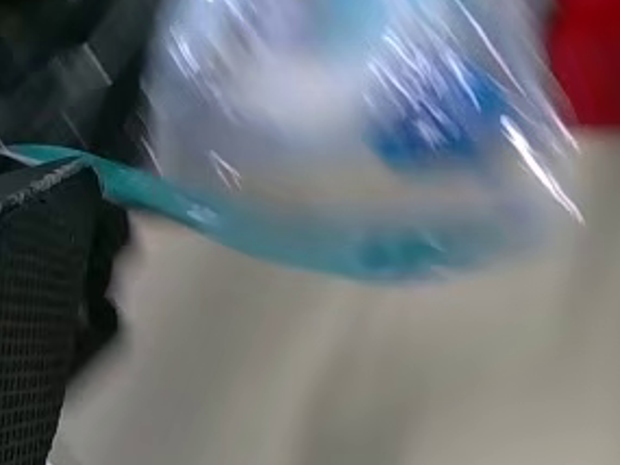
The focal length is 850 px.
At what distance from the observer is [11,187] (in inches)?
3.36

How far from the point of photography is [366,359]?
0.338 meters

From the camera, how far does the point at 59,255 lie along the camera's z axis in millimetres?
90

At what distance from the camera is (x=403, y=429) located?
0.996ft
